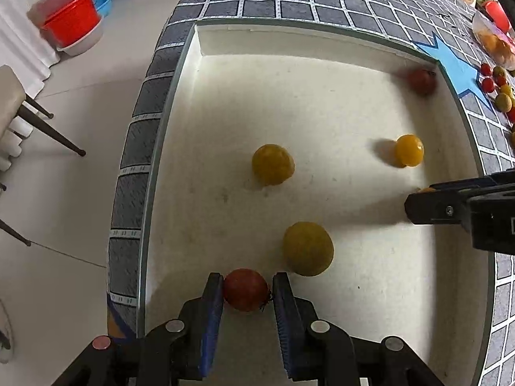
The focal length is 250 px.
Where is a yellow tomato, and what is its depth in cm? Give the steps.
Location: (271, 165)
Endpoints: (262, 146), (281, 183)
Size in the image = √((281 − 262)² + (183 − 146)²) = 42 px
Real size ≈ 2.2 cm
Distance from the camera = focal length × real size / size in the image = 250 × 2.2 / 42 = 13.1 cm
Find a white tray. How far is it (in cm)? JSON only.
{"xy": [183, 112], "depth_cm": 13.9}
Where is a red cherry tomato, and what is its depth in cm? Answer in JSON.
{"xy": [245, 288], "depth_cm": 11.2}
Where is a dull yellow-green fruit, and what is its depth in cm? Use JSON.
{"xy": [308, 249], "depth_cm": 11.4}
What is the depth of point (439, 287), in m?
0.124
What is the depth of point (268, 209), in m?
0.137
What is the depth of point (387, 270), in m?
0.128
